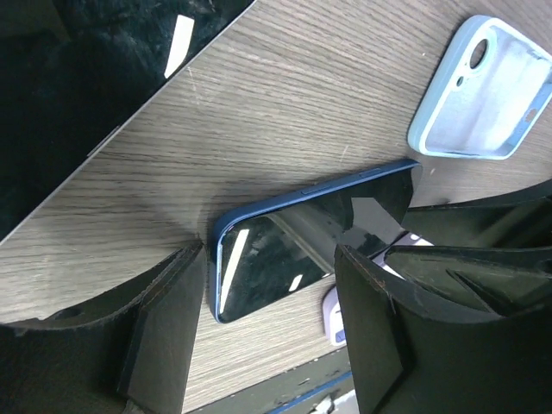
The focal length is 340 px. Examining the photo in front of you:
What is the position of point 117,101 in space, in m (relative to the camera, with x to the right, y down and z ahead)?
(-0.045, -0.030, 0.094)

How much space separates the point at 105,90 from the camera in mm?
91

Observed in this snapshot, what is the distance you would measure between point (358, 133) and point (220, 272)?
9.7 cm

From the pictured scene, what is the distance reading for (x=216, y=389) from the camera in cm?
23.2

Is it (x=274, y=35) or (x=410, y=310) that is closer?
(x=410, y=310)

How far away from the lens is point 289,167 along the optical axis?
0.16 metres

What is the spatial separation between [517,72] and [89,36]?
267 mm

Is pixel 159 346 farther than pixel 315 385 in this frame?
No

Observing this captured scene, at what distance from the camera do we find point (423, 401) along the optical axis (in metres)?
0.07

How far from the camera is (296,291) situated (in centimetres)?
20.3

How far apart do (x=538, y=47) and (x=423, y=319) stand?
0.24 m

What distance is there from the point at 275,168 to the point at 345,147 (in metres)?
0.04

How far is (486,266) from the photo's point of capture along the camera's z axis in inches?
6.89

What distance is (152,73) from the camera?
0.314ft

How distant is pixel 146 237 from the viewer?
13.3 cm

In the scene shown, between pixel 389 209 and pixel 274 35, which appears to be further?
pixel 389 209

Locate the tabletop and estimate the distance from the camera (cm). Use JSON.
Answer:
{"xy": [302, 112], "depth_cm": 14.5}

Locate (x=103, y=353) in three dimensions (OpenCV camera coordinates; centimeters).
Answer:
(-3.1, 2.6, 6.1)
